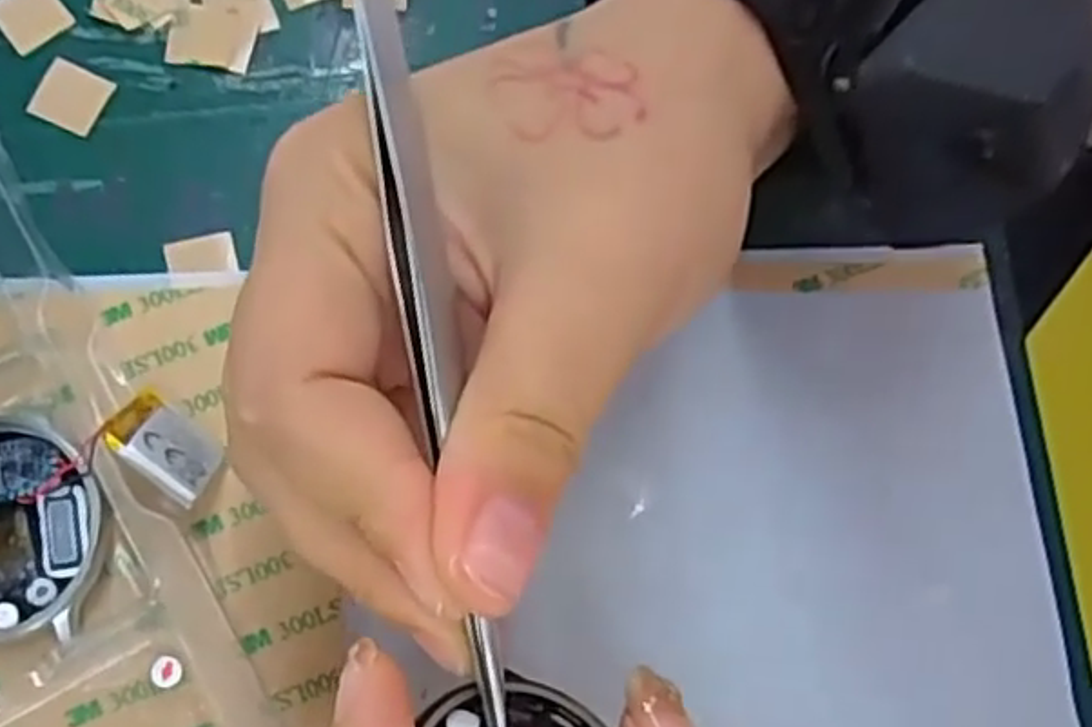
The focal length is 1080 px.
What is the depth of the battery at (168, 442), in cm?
21.6
